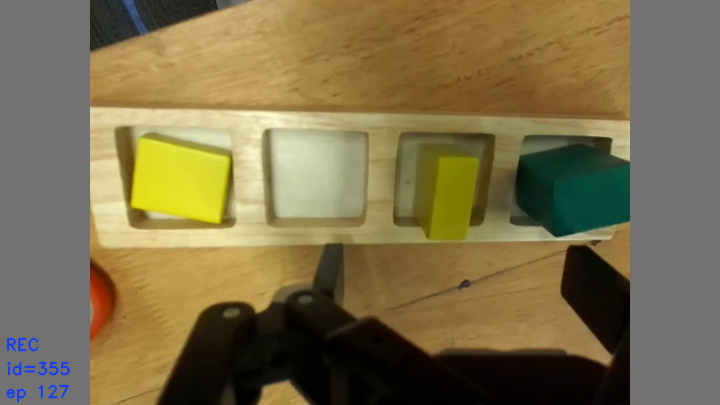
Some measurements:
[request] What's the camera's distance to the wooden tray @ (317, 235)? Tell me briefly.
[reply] Estimated at 17.0 centimeters.
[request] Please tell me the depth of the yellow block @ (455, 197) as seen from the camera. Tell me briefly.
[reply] Estimated at 14.9 centimeters.
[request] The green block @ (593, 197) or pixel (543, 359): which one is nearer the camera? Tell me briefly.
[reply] Pixel (543, 359) is closer to the camera.
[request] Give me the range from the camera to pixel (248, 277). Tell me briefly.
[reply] Its depth is about 18.4 centimeters.
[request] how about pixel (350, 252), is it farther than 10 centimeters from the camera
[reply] Yes.
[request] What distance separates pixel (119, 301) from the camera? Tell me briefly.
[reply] Estimated at 18.3 centimeters.
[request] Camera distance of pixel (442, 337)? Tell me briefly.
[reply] Estimated at 20.4 centimeters.
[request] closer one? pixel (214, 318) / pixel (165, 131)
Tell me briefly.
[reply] Pixel (214, 318) is nearer the lens.
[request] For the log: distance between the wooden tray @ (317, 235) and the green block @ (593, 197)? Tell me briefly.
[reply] Estimated: 10.5 centimeters.
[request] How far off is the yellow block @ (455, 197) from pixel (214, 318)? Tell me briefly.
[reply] Close to 8.9 centimeters.
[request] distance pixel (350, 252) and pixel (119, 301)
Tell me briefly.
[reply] Around 10.2 centimeters.
